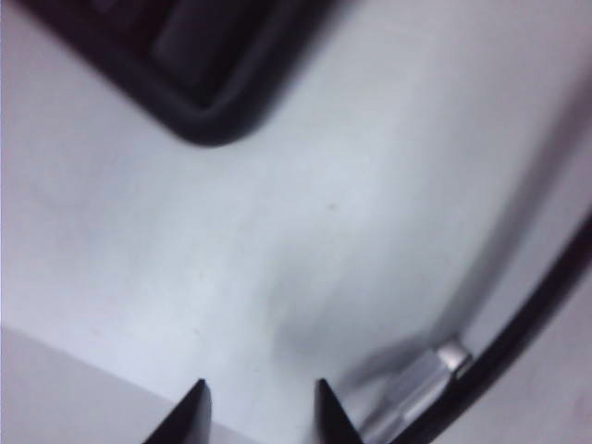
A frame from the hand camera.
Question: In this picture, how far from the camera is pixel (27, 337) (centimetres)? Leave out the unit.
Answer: 14.5

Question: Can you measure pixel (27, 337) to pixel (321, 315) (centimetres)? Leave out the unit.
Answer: 10.3

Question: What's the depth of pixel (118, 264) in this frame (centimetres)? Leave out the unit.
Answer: 13.3

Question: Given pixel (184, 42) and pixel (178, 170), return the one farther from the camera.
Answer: pixel (178, 170)

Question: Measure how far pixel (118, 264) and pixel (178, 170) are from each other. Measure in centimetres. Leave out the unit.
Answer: 3.7

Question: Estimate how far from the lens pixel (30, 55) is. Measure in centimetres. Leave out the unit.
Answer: 12.5

